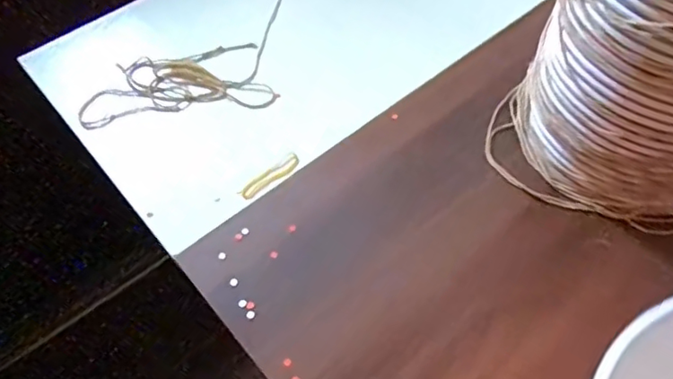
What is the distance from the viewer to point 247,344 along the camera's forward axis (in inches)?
14.58

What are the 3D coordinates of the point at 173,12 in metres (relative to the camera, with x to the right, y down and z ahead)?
(-0.170, -0.185, 0.596)

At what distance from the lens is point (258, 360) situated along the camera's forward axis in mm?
363

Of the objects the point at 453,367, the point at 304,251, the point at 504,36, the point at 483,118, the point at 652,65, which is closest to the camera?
the point at 652,65

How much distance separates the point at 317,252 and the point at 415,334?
0.297ft

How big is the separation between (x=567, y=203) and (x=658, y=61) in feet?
0.45

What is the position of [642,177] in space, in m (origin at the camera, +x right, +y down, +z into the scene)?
(0.209, -0.008, 0.376)

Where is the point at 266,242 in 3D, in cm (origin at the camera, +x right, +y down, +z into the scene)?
(-5.0, 3.9, 41.4)

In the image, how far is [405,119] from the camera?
47.5cm

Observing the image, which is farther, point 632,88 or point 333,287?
point 333,287

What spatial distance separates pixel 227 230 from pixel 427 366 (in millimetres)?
174

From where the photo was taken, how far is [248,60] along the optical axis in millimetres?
534

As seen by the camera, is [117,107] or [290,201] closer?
[290,201]

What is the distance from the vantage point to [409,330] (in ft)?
1.26

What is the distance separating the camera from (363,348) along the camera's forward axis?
376mm

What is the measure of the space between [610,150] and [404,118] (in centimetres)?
16.6

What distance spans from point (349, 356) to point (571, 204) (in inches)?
7.88

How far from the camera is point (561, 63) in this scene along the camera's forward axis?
38.2 centimetres

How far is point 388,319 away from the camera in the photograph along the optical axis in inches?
15.38

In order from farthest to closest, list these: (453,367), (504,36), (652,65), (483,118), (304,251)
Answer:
(504,36), (483,118), (304,251), (453,367), (652,65)

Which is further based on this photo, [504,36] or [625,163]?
[504,36]

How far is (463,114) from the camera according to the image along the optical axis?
474 mm

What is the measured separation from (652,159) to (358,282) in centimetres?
21.5
